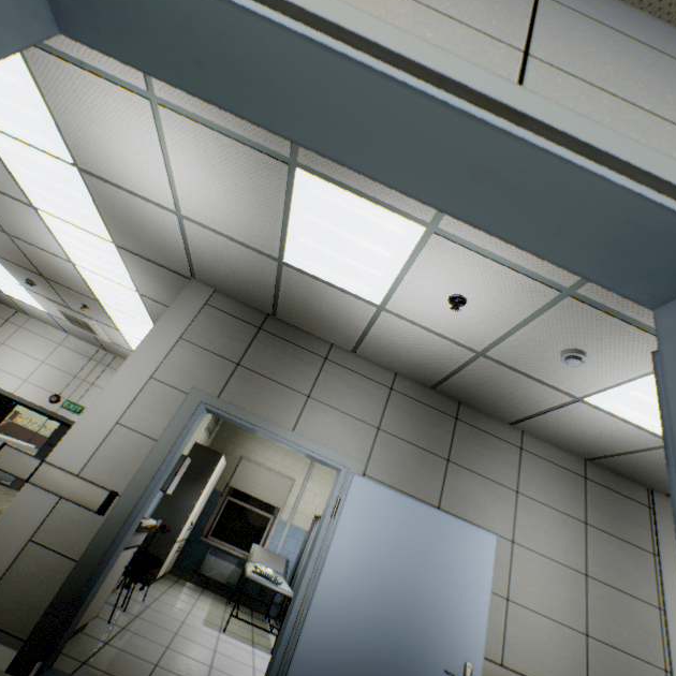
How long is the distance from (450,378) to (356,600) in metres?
2.17

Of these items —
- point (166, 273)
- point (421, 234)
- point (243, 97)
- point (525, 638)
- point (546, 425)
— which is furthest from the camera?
point (166, 273)

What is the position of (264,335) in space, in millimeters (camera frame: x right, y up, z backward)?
(-821, 33, -3832)

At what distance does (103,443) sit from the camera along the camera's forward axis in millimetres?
3018

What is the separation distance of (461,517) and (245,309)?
124 inches

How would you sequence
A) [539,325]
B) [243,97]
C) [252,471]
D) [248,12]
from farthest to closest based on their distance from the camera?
[252,471] > [539,325] > [243,97] > [248,12]

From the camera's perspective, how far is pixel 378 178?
0.76m

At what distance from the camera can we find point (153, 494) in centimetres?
300

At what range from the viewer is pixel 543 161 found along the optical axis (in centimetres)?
62

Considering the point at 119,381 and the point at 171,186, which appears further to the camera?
the point at 119,381

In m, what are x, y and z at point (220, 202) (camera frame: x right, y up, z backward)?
(-0.95, 1.10, -2.77)

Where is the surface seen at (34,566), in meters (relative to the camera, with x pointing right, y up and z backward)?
(-2.26, -1.69, -2.57)

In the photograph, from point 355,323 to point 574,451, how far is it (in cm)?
296

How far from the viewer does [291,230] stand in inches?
108

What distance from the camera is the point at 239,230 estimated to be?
296cm

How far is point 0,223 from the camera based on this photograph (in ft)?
15.1

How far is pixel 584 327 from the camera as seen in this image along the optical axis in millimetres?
2465

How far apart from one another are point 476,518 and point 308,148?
12.4ft

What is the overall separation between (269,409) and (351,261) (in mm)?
1712

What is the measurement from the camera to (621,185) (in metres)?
0.61

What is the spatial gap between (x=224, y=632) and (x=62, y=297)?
6025mm

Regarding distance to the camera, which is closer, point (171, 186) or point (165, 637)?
point (171, 186)

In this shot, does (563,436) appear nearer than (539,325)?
No
